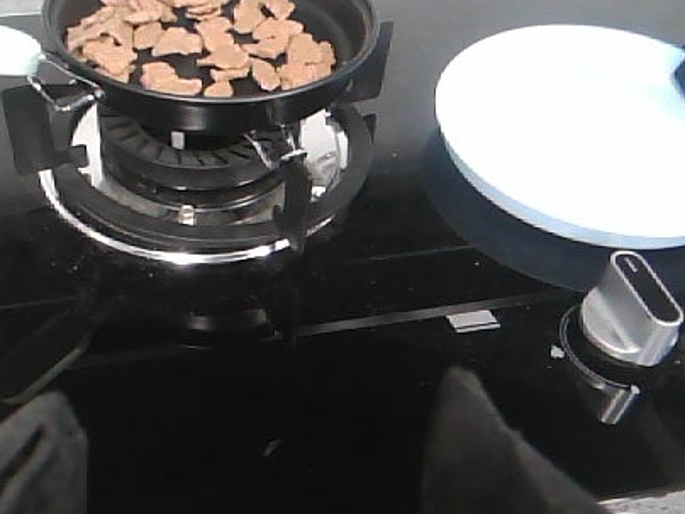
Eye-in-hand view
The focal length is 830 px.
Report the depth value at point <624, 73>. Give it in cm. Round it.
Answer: roughly 54 centimeters
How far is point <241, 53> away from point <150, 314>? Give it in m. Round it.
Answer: roughly 0.14 meters
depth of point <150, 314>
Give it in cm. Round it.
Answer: roughly 38 centimeters
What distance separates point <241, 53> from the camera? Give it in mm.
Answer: roughly 416 millimeters
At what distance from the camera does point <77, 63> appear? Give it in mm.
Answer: roughly 363 millimeters
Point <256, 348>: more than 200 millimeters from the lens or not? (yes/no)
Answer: yes
